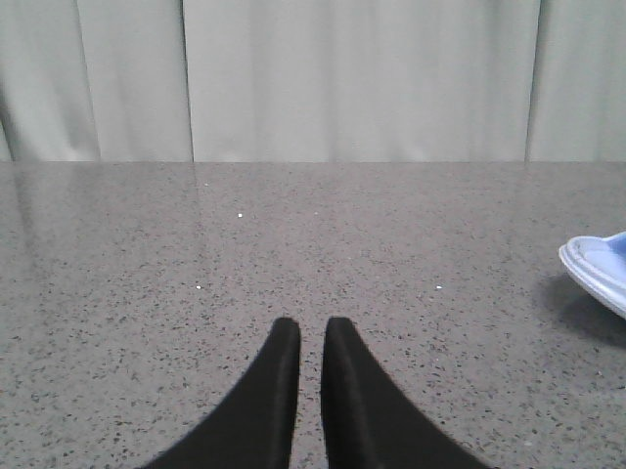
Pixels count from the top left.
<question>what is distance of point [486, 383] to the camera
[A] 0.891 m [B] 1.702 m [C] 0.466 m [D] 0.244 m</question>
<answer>D</answer>
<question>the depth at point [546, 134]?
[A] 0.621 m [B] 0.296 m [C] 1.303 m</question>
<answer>A</answer>
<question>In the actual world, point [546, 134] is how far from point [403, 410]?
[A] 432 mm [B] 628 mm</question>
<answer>B</answer>
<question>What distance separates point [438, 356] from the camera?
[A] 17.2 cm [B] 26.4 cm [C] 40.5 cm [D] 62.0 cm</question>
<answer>B</answer>
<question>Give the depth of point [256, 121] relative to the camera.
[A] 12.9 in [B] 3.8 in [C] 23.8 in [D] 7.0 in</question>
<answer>C</answer>
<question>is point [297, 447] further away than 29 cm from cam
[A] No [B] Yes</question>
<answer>A</answer>
